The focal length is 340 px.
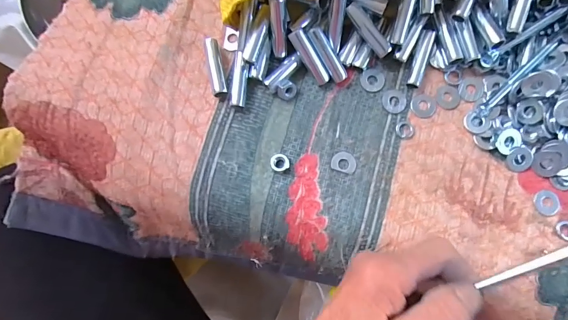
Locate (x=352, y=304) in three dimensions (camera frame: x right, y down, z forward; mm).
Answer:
(38, 81, 185)

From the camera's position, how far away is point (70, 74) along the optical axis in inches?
10.40

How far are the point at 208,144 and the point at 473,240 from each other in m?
0.201

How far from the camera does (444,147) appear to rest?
0.810ft

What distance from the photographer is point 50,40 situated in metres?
0.282

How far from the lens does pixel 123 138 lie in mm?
254

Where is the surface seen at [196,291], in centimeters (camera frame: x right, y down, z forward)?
(-18.4, 27.9, 72.4)

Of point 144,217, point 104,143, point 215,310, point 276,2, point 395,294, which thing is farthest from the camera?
point 215,310

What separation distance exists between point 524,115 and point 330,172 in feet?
0.498

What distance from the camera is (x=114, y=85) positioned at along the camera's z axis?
25.9 cm

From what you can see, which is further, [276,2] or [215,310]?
[215,310]

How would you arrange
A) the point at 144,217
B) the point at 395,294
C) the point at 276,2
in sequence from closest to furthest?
1. the point at 395,294
2. the point at 276,2
3. the point at 144,217

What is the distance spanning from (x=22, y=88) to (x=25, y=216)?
9.8 centimetres

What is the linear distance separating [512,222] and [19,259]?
1.203ft

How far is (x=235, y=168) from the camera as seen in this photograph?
0.815ft

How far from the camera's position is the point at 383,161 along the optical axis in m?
0.246

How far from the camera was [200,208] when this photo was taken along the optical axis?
25.4 cm

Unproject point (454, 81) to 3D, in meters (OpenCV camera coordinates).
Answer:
(0.132, -0.060, 0.254)

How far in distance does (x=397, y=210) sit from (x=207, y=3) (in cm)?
21.4

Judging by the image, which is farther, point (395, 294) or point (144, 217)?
point (144, 217)

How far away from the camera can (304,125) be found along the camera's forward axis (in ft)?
0.835

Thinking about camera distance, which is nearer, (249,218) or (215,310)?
(249,218)

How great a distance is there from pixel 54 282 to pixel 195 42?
0.225 m
